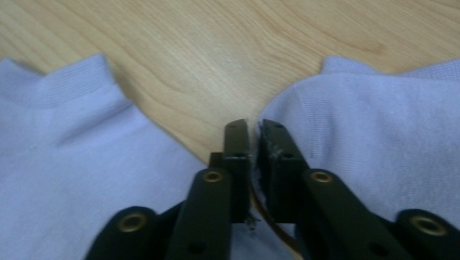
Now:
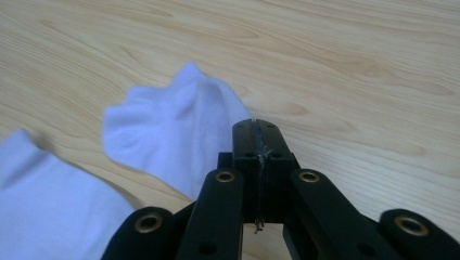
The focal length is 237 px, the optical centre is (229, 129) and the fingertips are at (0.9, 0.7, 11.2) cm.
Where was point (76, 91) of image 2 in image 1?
[177, 14]
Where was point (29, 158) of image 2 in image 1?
[108, 109]
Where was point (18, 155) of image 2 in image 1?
[94, 100]
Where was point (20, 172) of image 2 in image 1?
[89, 127]
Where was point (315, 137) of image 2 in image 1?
out of view
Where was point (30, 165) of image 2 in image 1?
[107, 119]
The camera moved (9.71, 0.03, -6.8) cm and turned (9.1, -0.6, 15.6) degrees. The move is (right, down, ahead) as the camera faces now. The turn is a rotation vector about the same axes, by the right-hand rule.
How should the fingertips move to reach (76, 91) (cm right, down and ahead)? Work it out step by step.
Same point in image 1: (177, 14)
Lens distortion: small
Corrected for the turn = (177, 14) rotated by (-9.1, 0.6, -15.6) degrees = (160, 74)
Disparity in x = 160 - 76 = 84 px
Pixels from centre = 160 - 229 = -69 px
Depth = (focal length · move right - pixels from centre · move ahead) / disparity = (237 · 9.71 - (-69) · (-6.8)) / 84 = (2301.27 - 469.2) / 84 = 1832.07 / 84 = 21.8 cm
Right of the camera ≈ -14.2 cm
Down from the camera ≈ -3.6 cm
From the fingertips = (right, down, depth) - fingertips = (-14.2, -3.6, 21.8) - (0.9, 0.7, 11.2) = (-15.1, -4.3, 10.6) cm
Between the fingers? no
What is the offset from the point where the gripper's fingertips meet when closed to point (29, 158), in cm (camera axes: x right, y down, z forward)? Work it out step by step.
Same point in image 1: (108, 109)
Lens distortion: small
Corrected for the turn = (108, 109) rotated by (-9.1, 0.6, -15.6) degrees = (114, 179)
Disparity in x = 114 - 29 = 85 px
Pixels from centre = 114 - 229 = -115 px
Depth = (focal length · move right - pixels from centre · move ahead) / disparity = (237 · 9.71 - (-115) · (-6.8)) / 85 = (2301.27 - 782) / 85 = 1519.27 / 85 = 17.9 cm
Right of the camera ≈ -15.3 cm
Down from the camera ≈ 2.2 cm
From the fingertips = (right, down, depth) - fingertips = (-15.3, 2.2, 17.9) - (0.9, 0.7, 11.2) = (-16.2, 1.5, 6.7) cm
Between the fingers? no
